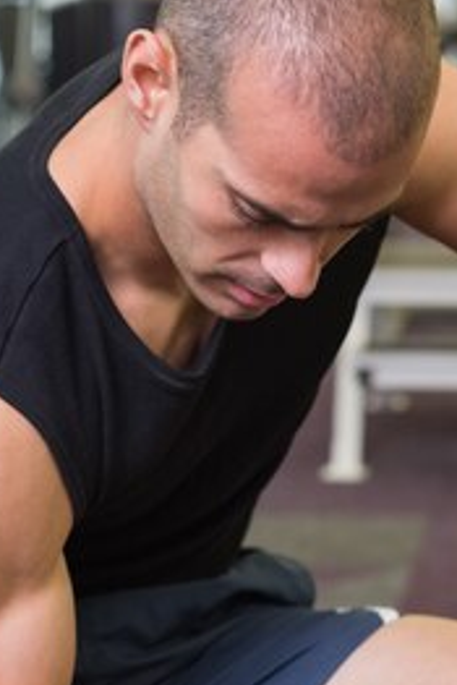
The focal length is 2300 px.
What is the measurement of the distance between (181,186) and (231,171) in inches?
2.0

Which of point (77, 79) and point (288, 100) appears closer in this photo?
point (288, 100)

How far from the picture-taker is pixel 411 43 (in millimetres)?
1282

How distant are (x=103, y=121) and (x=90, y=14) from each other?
3987 millimetres

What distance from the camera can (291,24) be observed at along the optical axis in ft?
4.13

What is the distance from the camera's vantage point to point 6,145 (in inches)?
59.3

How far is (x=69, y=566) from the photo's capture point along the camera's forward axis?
5.10ft

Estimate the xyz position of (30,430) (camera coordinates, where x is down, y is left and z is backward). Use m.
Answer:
(0.05, 0.12, -1.35)

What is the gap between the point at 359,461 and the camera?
15.5 ft

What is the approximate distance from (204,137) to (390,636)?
422 mm

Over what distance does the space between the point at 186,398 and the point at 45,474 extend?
0.44 feet

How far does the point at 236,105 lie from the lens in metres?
1.26

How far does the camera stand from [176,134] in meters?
1.30

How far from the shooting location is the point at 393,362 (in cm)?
459

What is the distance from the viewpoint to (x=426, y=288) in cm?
471

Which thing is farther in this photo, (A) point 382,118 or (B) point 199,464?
(B) point 199,464

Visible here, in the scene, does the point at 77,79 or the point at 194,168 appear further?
the point at 77,79

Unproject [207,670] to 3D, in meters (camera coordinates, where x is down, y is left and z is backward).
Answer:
(0.23, 0.01, -1.57)

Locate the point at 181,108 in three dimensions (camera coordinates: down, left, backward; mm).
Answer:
(-130, 26, -1299)

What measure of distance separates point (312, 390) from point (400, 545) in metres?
2.43

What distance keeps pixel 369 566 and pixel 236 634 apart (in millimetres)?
2142
